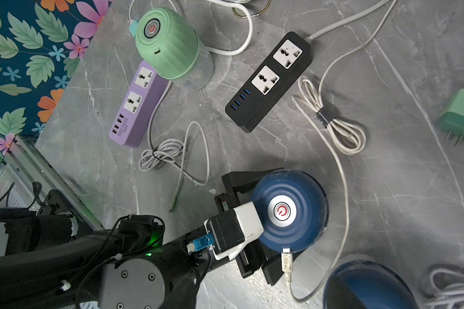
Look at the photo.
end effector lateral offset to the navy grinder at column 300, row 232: right 0.044 m
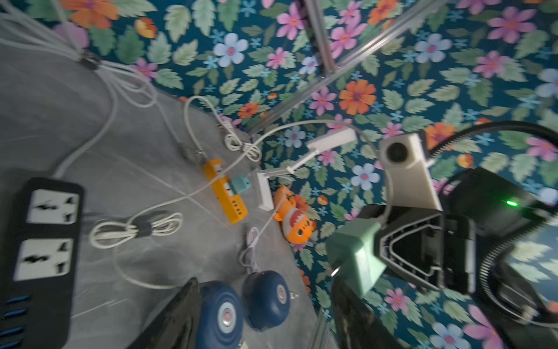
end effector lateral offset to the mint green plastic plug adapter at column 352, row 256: right 0.059 m
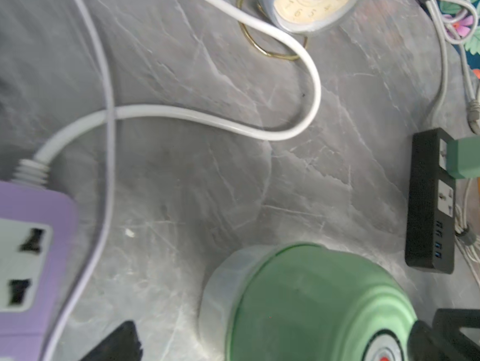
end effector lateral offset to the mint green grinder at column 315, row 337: right 0.014 m
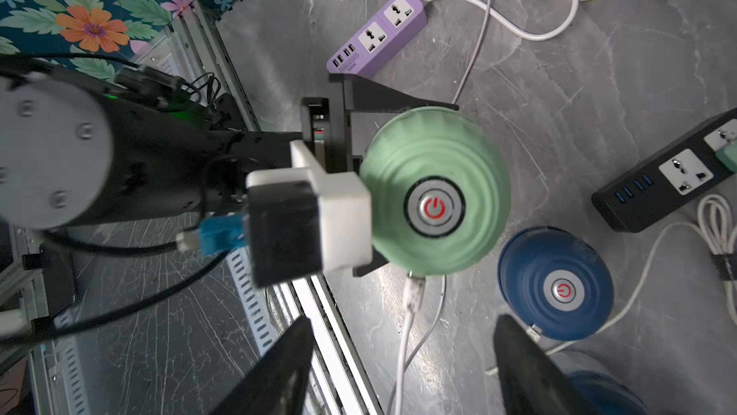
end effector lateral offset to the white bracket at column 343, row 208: left 0.021 m
